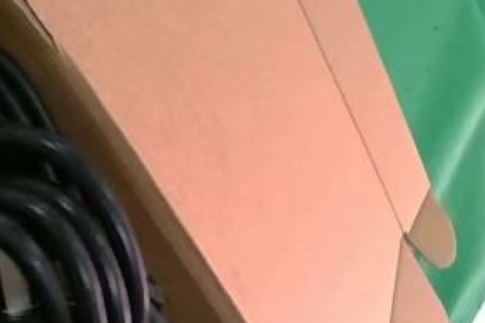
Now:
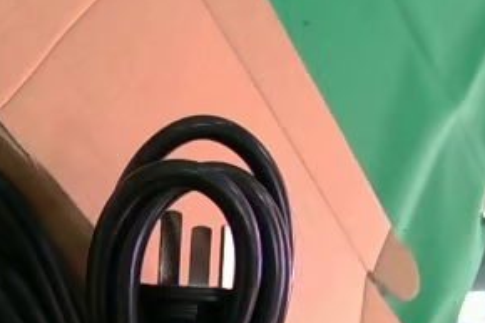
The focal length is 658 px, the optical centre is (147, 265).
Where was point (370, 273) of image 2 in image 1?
[406, 235]
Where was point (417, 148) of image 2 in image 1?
[463, 103]
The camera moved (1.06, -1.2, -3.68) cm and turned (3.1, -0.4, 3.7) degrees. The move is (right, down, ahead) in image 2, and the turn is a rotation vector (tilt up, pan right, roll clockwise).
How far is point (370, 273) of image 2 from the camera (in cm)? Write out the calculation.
Match in image 1: (406, 235)
Lens distortion: small
Corrected for the turn = (406, 235) rotated by (-3.1, 0.4, -3.7) degrees = (410, 254)
Shift in x = 410 − 370 = 40 px
Pixels from centre = 410 − 147 = 263 px
Depth = (focal length × move right − pixels from centre × move ahead) / shift = (658 × 1.06 − 263 × (-3.68)) / 40 = (697.48 − (-967.84)) / 40 = 1665.32 / 40 = 41.6 cm
